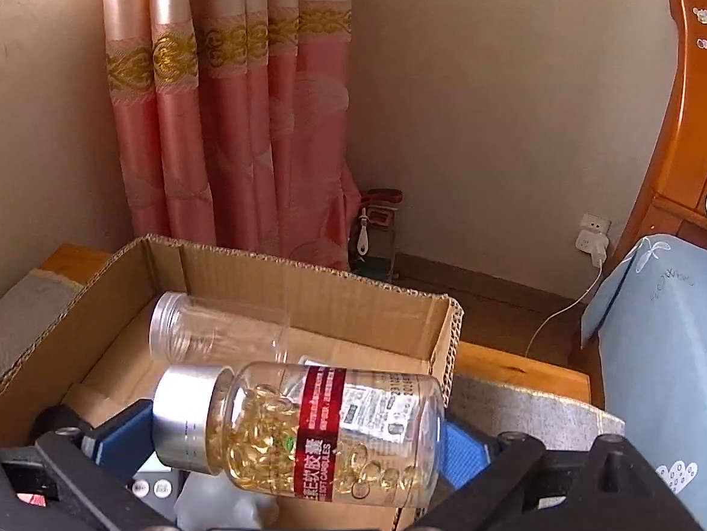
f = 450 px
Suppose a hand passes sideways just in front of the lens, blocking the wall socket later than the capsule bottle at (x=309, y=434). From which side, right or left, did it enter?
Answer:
Left.
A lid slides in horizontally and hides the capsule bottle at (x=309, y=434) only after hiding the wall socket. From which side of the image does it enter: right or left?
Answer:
Right.
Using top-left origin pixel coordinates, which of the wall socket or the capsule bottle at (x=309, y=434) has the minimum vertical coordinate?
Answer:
The wall socket.
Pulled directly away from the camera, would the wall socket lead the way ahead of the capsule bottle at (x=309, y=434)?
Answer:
Yes.
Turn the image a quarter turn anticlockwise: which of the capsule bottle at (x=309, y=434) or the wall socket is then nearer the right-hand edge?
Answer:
The capsule bottle.
